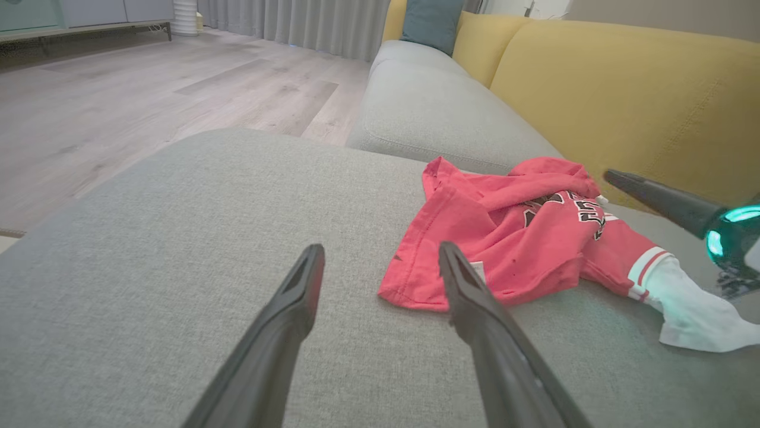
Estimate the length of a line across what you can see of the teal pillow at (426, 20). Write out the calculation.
Real span ~ 43.2 cm
Opposite edges: (405, 16), (456, 28)
Apparent span = sqrt((456 - 405)**2 + (28 - 16)**2) = 52 px
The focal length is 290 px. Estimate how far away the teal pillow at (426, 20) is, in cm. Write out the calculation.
Distance = focal length * real span / apparent span = 290 * 43.2 / 52 = 240.9 cm
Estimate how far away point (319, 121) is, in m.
1.533
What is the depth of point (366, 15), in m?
3.082
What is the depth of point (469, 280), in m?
0.085
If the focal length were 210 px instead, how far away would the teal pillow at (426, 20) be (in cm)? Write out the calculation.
Distance = focal length * real span / apparent span = 210 * 43.2 / 52 = 174.5 cm
